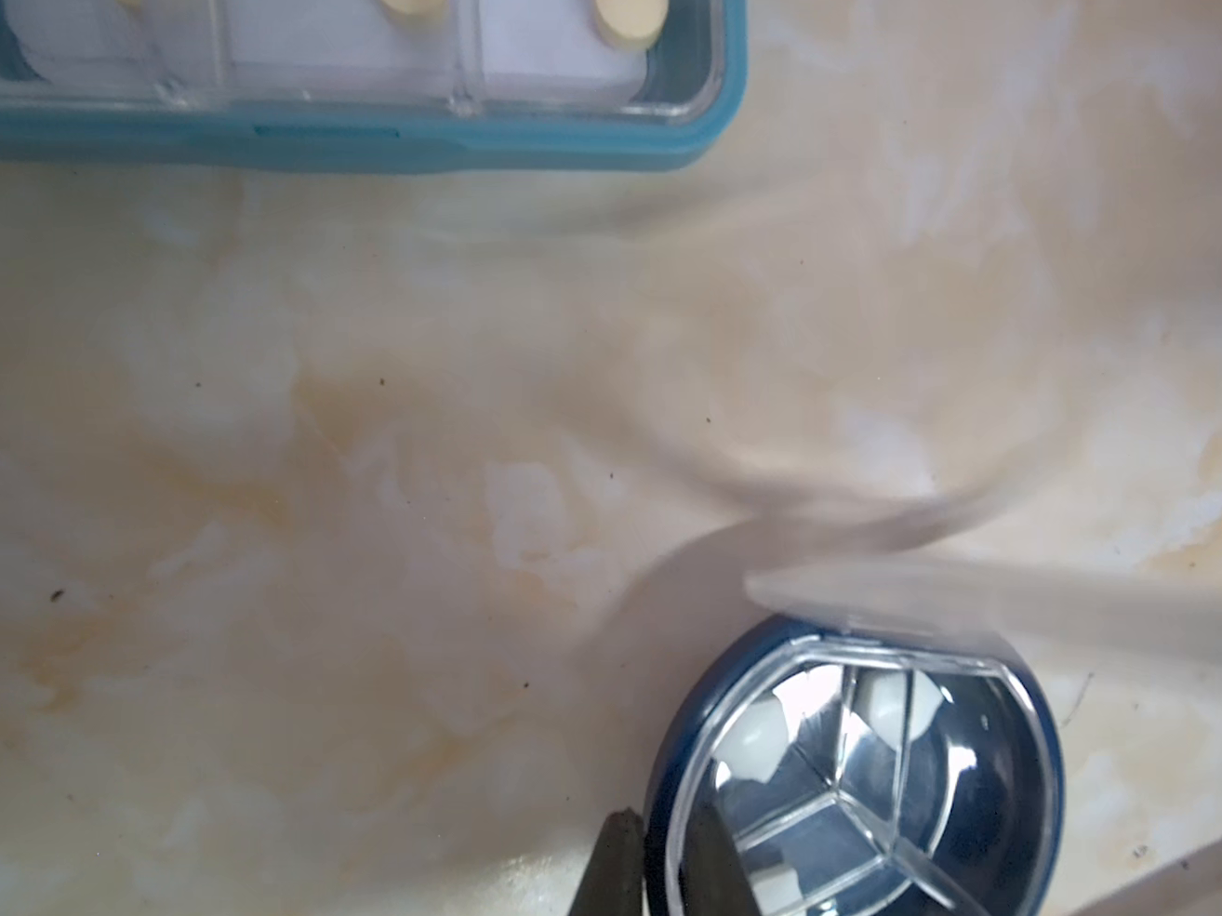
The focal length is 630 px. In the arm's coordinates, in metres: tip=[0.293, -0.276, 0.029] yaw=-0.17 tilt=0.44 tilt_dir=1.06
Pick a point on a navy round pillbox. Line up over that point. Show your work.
Navy round pillbox: at (854, 829)
Where the gripper would land: (652, 856)
Error right in the image ≈ 0.039 m
Error up in the image ≈ -0.007 m, ignoring height (the point only appears above the landing spot because of the viewpoint)
Image right, in the arm's axes = (cos(yaw), sin(yaw)) = (cos(-0.17), sin(-0.17)) = (0.986, -0.169)
Image up, in the arm's axes = (-sin(yaw), cos(yaw)) = (0.169, 0.986)
Move = error right · image right + error up · image up = 0.039 · (0.986, -0.169) + (-0.007) · (0.169, 0.986) = (0.037, -0.013) m
New position = tip + move = (0.293, -0.276) + (0.037, -0.013) = (0.330, -0.289) m
Distance to move = √(0.037² + (-0.013)²) = 0.039 m
Lined up before the move (within 0.02 m)? 0.039 ≥ 0.02, so no
